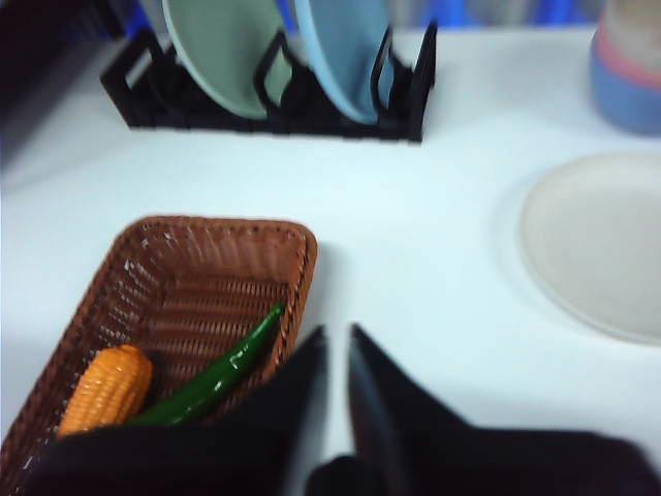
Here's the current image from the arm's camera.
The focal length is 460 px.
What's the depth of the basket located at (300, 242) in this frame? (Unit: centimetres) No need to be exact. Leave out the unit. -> 40
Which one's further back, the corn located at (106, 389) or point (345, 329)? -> point (345, 329)
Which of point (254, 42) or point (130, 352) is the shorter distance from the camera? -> point (130, 352)
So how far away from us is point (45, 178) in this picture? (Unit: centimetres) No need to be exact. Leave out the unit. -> 62
